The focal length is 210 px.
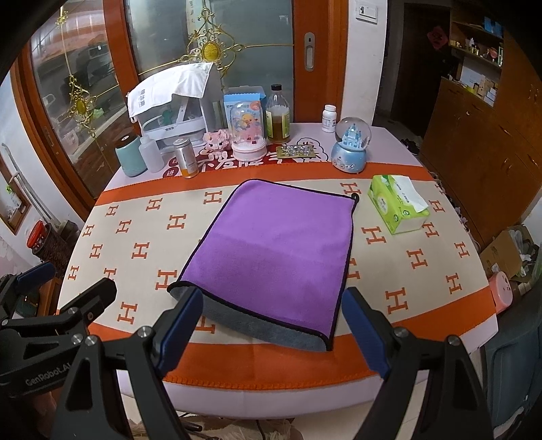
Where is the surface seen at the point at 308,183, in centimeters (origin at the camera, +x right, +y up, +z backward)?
(9.2, 12.5, -50.8)

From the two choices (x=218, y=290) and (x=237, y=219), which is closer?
(x=218, y=290)

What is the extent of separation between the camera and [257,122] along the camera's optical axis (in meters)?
0.545

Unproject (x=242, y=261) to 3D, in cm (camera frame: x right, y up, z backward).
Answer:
(-5.5, -5.3, -38.1)

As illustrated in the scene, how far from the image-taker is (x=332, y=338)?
288 millimetres

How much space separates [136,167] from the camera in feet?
1.863

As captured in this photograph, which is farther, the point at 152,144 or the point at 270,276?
the point at 152,144

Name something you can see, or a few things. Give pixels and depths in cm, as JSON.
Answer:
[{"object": "green tissue pack", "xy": [398, 206], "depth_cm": 37.3}, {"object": "snow globe", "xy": [351, 147], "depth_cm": 48.1}, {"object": "purple towel", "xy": [281, 250], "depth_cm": 39.0}, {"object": "silver can", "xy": [185, 157], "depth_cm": 50.0}]

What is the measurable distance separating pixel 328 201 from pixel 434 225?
296 millimetres

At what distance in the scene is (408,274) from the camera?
0.346 meters

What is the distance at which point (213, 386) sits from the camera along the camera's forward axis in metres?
0.250

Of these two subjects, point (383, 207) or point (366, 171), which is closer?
point (383, 207)

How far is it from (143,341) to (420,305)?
42.4 centimetres

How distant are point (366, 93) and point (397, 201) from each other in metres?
0.570

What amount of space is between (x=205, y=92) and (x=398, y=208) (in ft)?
2.125

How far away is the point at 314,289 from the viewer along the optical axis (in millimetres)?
341

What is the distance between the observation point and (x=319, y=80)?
2.015 ft

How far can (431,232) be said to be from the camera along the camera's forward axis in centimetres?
40.1
